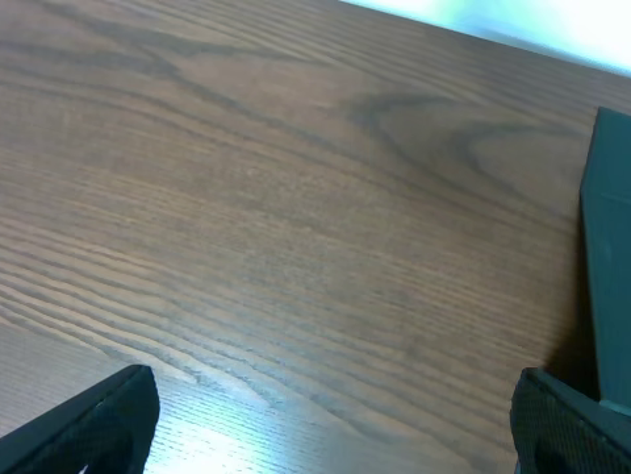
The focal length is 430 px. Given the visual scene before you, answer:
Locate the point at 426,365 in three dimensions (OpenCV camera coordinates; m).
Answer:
(0.088, 0.102, 0.335)

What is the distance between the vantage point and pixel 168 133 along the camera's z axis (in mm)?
375

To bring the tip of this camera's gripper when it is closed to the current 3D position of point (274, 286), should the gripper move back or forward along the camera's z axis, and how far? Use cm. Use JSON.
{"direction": "forward", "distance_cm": 25.4}

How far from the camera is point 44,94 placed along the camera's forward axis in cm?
38.5

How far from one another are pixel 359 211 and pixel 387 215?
0.02 m

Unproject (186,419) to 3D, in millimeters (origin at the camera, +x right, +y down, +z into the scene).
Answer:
(-101, 142, 334)

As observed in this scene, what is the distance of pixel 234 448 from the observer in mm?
330

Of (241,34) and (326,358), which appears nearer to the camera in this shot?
(326,358)

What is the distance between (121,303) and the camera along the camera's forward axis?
0.35m

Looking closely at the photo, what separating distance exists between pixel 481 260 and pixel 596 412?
0.29 meters

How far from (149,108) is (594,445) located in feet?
1.30

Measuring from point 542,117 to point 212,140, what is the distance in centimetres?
28.9

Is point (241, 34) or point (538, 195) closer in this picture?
point (538, 195)

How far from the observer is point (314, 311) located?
0.34 metres

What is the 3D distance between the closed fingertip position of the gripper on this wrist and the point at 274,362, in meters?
0.26

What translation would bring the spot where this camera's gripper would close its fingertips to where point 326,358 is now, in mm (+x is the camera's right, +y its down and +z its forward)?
(7, 63, 243)

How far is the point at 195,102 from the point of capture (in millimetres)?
379

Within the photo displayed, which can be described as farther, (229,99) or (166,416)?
(229,99)

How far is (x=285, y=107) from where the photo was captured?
0.38 metres

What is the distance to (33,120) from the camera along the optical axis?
0.38 meters

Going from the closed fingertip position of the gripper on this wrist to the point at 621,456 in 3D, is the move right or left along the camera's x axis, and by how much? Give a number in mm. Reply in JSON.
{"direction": "right", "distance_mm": 41}

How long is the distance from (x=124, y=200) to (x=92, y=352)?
0.411 feet

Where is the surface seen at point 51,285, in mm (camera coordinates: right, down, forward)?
(-216, 39, 355)

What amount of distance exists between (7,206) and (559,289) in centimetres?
46.7

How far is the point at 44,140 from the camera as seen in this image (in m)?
0.38
